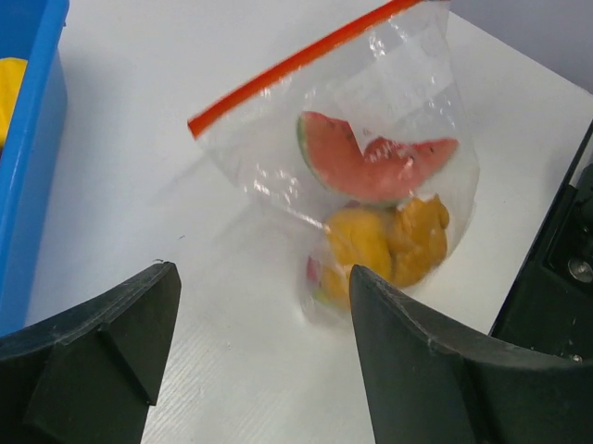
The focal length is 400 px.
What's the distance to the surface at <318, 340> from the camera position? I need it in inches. 14.9 inches.
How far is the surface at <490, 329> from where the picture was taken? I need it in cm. 42.3 centimetres.
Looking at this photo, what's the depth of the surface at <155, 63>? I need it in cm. 50.2 centimetres.
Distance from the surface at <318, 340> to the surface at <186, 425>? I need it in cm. 13.6 centimetres.
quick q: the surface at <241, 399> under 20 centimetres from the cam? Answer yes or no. No.
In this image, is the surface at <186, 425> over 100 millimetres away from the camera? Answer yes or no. Yes.
